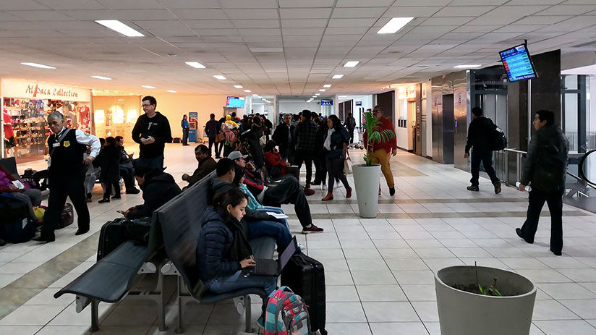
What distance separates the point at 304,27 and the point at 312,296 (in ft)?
16.0

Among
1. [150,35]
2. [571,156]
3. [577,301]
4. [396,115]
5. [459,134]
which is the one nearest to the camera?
[577,301]

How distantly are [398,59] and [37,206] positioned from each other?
834 centimetres

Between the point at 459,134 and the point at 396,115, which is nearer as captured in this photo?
the point at 459,134

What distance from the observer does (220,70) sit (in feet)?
46.6

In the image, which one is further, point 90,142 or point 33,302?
point 90,142

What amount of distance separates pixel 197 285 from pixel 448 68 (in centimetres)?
1223

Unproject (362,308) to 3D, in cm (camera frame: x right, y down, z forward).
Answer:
(53, 115, 410)

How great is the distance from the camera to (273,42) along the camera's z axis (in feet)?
29.4

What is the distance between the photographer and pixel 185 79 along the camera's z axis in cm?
1747

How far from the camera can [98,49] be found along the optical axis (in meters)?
9.72

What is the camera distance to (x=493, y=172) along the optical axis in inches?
405

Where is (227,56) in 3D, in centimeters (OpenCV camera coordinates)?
(-155, -243, 1103)

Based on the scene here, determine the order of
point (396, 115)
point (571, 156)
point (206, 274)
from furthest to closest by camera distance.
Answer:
point (396, 115), point (571, 156), point (206, 274)

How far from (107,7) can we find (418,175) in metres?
9.30

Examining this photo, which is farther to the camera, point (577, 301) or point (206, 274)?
point (577, 301)

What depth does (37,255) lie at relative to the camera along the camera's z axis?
19.0ft

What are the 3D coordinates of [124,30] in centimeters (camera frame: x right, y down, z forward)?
(-262, -207, 756)

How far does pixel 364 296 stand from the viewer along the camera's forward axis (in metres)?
4.39

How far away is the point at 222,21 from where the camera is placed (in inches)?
273

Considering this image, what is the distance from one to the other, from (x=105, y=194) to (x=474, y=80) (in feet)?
34.3

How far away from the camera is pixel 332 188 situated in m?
9.43

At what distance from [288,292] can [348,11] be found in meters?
4.33
